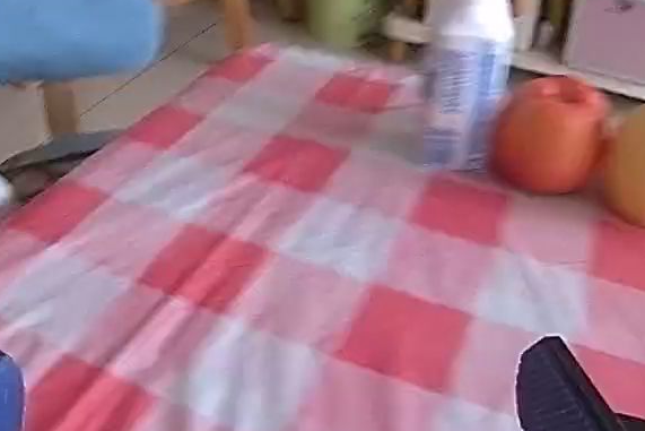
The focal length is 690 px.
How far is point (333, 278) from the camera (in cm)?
36.0
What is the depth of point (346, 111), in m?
0.52
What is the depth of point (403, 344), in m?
0.32
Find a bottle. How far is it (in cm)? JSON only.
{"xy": [470, 16], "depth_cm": 38.9}
